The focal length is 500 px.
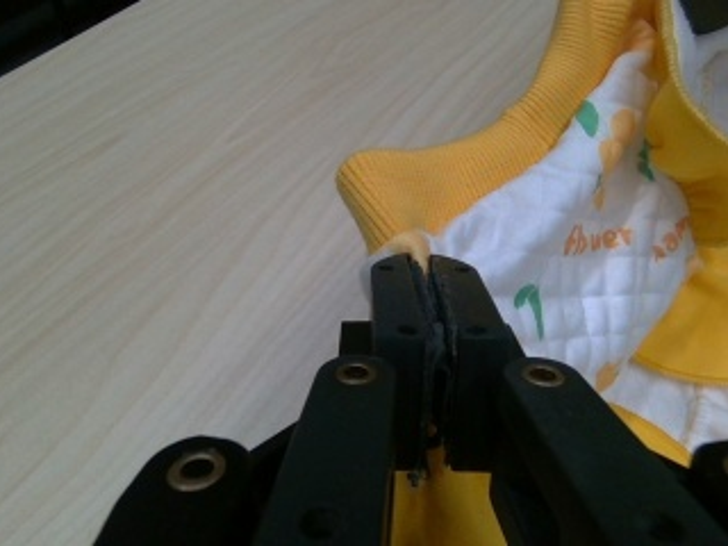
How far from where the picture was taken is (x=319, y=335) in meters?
0.219

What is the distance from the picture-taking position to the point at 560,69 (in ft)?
0.415

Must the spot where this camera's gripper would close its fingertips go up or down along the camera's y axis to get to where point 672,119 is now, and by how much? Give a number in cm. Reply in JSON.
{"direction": "up", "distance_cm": 4.6}

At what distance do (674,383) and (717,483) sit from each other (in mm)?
172

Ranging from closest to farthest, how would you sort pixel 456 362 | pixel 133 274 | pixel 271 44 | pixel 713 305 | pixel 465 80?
pixel 456 362 → pixel 713 305 → pixel 133 274 → pixel 465 80 → pixel 271 44

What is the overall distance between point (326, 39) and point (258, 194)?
0.140 m

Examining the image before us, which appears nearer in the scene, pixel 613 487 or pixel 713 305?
pixel 613 487

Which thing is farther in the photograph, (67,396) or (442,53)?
(442,53)

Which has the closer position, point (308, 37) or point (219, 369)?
point (219, 369)

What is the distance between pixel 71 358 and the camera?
0.220 m

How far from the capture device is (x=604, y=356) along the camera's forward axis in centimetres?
13.3

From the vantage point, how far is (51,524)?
184 mm

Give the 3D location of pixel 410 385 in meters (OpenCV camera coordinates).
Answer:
(0.007, 0.018, 0.079)

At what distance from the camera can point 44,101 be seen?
31.7 centimetres

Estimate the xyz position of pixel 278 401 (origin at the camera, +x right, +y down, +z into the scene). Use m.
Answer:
(-0.035, 0.053, 0.204)

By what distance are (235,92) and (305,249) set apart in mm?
133

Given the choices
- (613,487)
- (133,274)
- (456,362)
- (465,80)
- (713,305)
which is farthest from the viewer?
(465,80)

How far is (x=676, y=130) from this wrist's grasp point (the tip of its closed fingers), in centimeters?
8.2

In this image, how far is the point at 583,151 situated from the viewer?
0.117 meters

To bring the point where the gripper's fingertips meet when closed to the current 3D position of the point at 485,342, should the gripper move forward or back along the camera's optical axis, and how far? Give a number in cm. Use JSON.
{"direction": "back", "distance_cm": 3.8}

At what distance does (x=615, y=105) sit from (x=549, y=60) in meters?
0.021

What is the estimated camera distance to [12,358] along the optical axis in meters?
0.222

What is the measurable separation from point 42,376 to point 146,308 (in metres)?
0.050

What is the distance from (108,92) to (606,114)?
308 millimetres

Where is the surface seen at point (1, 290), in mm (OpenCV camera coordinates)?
(-175, 8, 242)

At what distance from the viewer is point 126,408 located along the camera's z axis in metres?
0.206

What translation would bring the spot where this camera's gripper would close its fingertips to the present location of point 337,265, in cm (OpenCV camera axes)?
(-2.5, -1.1, 12.5)
